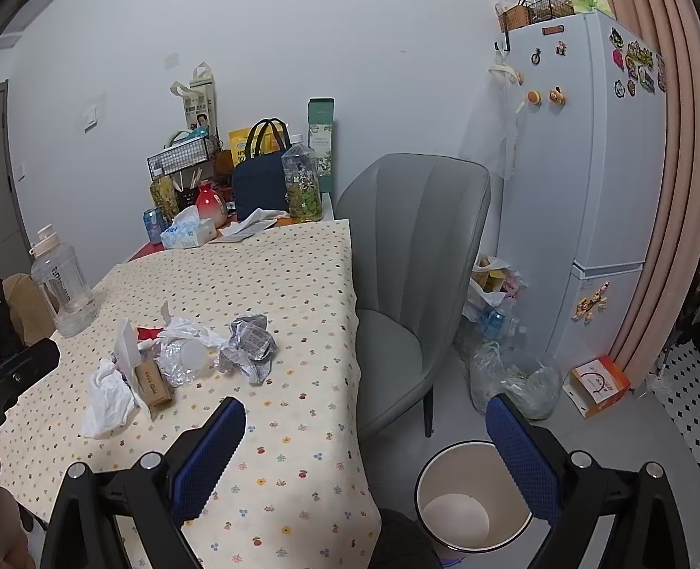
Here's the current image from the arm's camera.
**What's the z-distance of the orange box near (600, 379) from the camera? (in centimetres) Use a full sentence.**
The orange box near (600, 379) lies at roughly 90.1cm from the camera.

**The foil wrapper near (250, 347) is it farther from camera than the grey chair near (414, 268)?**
no

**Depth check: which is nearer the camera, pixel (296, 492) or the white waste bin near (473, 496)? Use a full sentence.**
Between pixel (296, 492) and the white waste bin near (473, 496), the one more in the foreground is pixel (296, 492).

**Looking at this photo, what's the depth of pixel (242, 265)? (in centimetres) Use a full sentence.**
The camera is separated from pixel (242, 265) by 58.4cm.

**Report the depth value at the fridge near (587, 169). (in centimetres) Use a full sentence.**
Relative to the camera, the fridge near (587, 169) sits at a depth of 65.4cm.

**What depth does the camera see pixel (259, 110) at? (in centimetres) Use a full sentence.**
The distance from the camera to pixel (259, 110) is 98.5cm.

